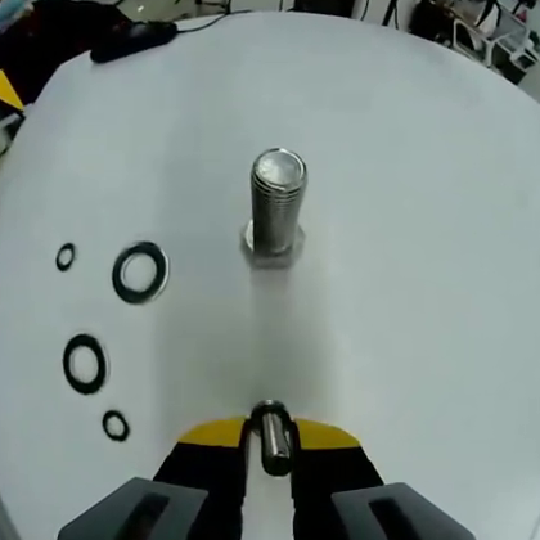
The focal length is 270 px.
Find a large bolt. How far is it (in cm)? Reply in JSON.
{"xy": [277, 205], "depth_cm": 8.8}
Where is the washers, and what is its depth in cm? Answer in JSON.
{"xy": [139, 273], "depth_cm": 14.1}
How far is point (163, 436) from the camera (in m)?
0.126
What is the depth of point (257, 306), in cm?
13.8
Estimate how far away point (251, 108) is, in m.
0.161
